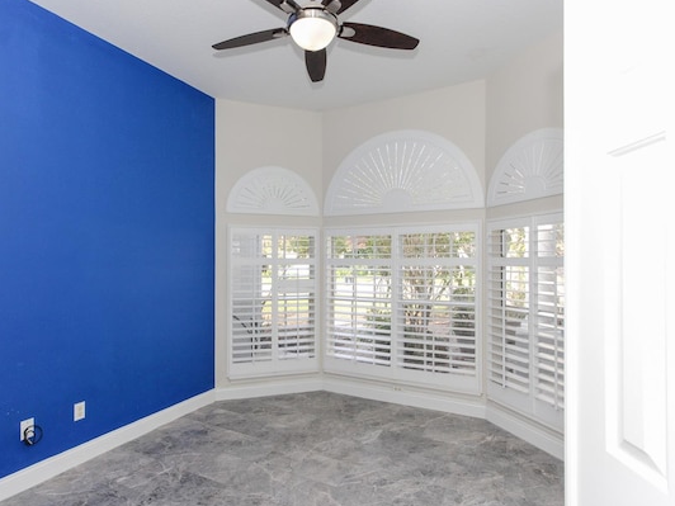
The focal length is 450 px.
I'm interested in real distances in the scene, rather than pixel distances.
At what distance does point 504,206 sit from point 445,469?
81.7 inches

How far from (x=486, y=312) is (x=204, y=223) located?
2.70 m

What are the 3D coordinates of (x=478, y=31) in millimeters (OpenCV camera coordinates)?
(980, -1543, 3175)

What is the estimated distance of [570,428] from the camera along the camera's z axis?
980 millimetres

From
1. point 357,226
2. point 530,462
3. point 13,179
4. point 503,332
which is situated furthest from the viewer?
point 357,226

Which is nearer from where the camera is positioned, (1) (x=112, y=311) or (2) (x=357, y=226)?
(1) (x=112, y=311)

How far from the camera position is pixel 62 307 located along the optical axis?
9.54 ft

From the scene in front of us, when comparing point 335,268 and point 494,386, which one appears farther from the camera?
point 335,268

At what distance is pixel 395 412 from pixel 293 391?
1116 mm

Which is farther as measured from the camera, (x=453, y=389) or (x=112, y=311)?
(x=453, y=389)

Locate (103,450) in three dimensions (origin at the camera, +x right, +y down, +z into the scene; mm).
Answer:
(-1679, 1419, 3171)

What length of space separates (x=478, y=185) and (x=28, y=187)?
3.41m

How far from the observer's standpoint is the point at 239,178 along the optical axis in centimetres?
449

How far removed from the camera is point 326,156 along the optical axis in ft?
15.8

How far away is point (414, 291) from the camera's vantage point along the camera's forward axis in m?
4.30

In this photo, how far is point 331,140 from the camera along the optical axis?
4.79 meters

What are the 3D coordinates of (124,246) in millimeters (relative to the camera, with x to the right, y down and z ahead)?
(-1635, -49, 3413)

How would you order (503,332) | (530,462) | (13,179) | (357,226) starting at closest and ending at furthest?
(13,179) < (530,462) < (503,332) < (357,226)

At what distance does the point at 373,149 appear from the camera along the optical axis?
4.54 metres

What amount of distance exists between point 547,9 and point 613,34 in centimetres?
254

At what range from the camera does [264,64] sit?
3654 mm

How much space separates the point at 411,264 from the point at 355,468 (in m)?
1.95

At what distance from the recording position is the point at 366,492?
106 inches
